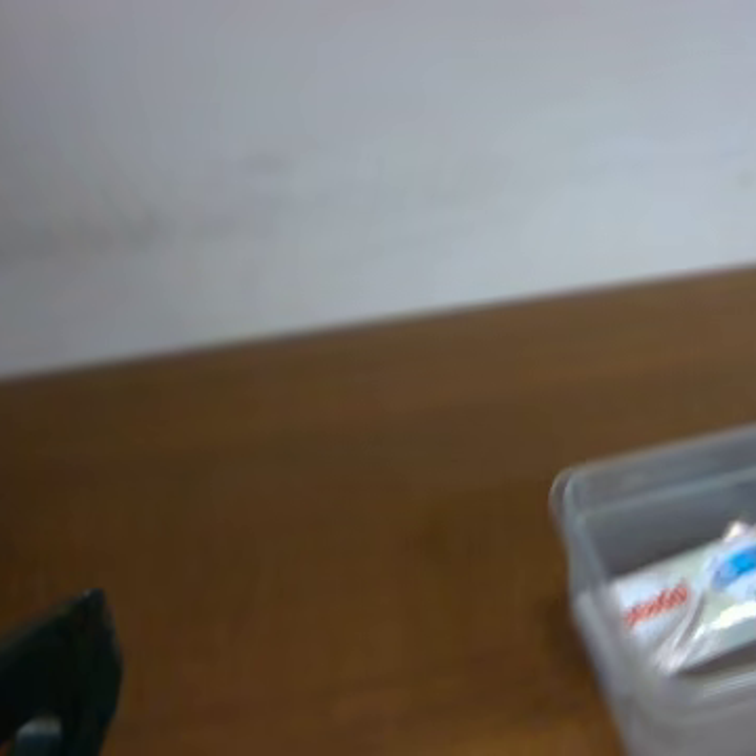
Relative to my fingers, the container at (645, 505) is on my right.
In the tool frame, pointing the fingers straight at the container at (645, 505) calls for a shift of 0.11 m right and 0.16 m down.
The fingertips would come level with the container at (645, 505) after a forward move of 0.25 m.
